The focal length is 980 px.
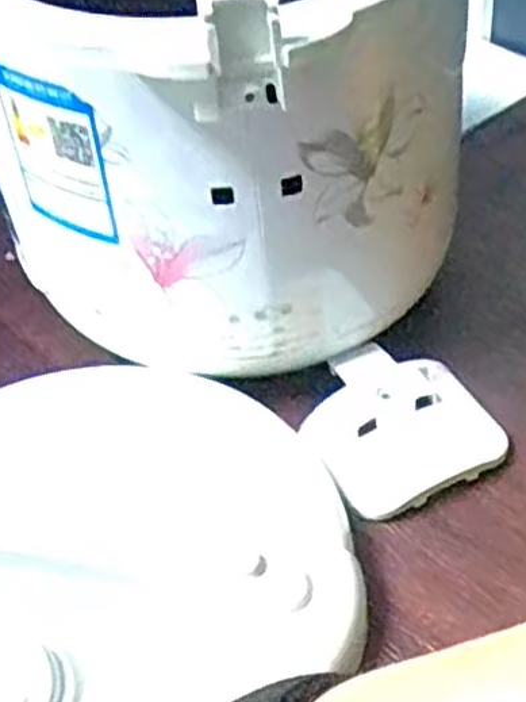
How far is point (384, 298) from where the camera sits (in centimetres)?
41.7

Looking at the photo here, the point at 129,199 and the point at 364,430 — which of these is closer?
the point at 129,199

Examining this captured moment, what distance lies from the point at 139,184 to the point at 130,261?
0.039 metres

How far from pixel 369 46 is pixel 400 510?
0.176 m

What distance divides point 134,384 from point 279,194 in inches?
4.26

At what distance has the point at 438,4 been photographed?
0.348m

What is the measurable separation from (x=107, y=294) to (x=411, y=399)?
0.134m

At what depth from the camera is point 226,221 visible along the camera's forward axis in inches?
13.96

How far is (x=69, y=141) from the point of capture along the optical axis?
1.140 ft

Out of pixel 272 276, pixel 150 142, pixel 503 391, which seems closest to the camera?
pixel 150 142

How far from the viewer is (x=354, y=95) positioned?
336 millimetres

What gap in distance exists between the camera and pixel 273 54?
0.306 m

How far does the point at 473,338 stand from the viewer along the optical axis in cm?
43.9

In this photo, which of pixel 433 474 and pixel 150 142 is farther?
pixel 433 474

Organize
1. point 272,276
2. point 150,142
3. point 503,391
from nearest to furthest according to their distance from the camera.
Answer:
point 150,142, point 272,276, point 503,391

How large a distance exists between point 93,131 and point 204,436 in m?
0.127

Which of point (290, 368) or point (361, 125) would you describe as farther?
point (290, 368)

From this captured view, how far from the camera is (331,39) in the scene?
0.315 metres

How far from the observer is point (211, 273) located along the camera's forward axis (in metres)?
0.374

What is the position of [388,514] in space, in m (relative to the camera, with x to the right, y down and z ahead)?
(0.050, 0.065, 0.384)

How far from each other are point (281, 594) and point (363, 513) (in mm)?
67

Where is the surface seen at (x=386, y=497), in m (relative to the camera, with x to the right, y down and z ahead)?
(0.049, 0.058, 0.387)

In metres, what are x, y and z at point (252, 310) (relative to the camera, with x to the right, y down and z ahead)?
(-0.004, -0.016, 0.388)
